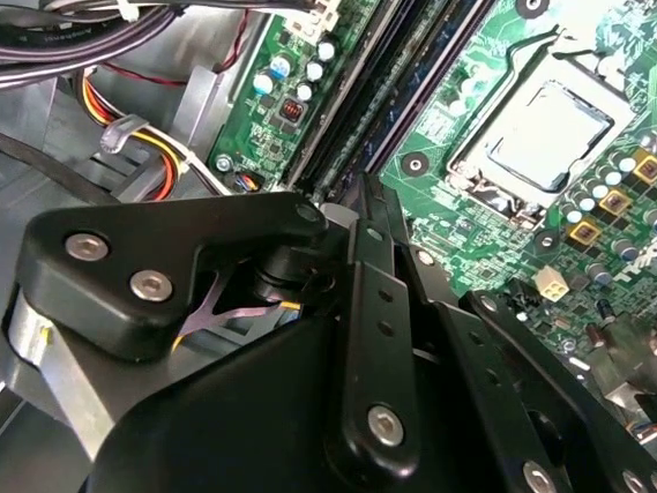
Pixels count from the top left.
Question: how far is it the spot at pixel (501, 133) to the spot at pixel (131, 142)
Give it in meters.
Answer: Best guess: 0.162 meters.

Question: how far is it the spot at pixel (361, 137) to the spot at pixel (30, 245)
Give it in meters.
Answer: Best guess: 0.142 meters.

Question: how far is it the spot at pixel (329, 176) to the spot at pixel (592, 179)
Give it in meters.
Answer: Best guess: 0.114 meters.

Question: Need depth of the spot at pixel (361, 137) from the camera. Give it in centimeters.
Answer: The spot at pixel (361, 137) sits about 19.1 centimeters away.

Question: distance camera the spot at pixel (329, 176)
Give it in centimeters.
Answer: That's 20.1 centimeters.

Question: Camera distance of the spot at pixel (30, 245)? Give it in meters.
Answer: Close to 0.071 meters.

